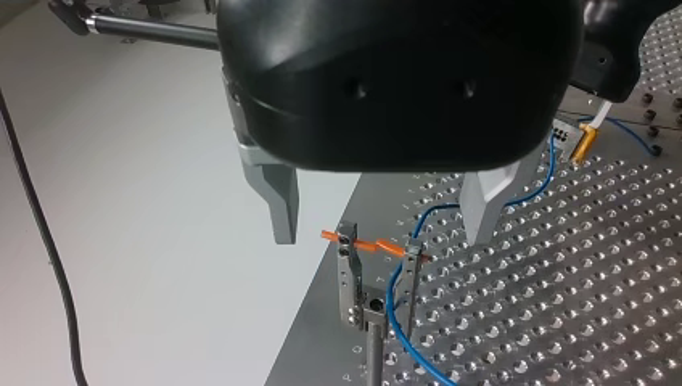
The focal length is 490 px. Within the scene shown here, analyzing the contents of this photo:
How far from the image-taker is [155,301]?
42.10 inches

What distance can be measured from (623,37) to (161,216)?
1.165 metres

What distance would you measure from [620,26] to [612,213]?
0.154 m

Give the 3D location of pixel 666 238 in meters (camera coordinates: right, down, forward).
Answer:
(0.252, 0.024, 0.386)

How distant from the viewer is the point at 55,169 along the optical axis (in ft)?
4.787

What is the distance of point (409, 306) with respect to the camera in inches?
7.75

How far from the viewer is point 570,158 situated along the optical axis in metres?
0.372

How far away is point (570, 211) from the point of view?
40.9cm

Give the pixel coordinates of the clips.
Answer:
[391,246]

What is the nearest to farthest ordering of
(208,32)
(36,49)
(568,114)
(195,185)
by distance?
(568,114) < (208,32) < (195,185) < (36,49)

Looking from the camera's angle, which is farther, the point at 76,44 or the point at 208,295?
the point at 76,44

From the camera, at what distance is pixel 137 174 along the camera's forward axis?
141.4 centimetres

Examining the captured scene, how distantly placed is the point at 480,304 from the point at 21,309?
1.035 m

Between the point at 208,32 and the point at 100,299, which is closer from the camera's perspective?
the point at 208,32

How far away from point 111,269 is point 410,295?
44.73 inches

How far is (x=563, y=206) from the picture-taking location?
41.6cm

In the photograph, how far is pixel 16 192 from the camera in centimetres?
127.6

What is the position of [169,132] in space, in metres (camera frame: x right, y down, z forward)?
(-0.561, -0.240, 1.555)
